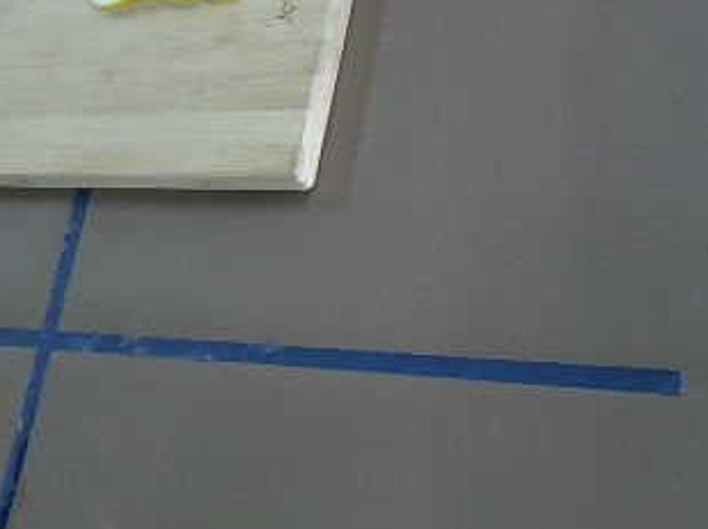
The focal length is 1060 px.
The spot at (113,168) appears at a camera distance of fifty-six centimetres.
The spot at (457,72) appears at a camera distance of fifty-one centimetres.
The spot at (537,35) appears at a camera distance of forty-nine centimetres.
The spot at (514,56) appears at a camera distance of forty-nine centimetres.
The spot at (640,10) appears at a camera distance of forty-seven centimetres.
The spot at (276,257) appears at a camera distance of fifty-two centimetres.
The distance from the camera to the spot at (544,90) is forty-eight centimetres.
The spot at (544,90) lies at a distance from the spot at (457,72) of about five centimetres.
